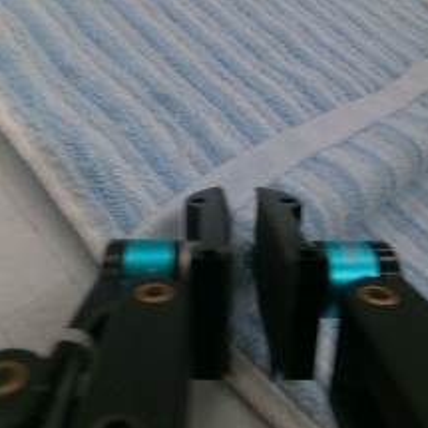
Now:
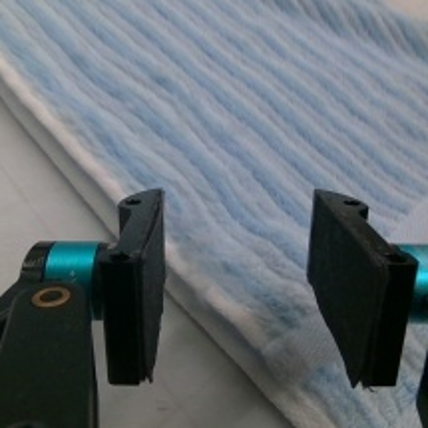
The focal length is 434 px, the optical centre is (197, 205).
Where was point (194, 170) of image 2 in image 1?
hidden
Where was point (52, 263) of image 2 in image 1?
on the gripper
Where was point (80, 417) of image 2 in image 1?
on the gripper
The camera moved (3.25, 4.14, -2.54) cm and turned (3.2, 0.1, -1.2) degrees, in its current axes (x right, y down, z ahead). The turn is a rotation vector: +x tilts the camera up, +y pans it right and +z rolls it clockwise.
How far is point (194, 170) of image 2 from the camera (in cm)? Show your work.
Same point in image 1: hidden, so can't triangulate
Estimated depth ~ 15.5 cm
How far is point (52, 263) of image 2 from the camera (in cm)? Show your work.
Same point in image 1: it moves with the camera, so can't triangulate
Estimated depth ~ 7.8 cm
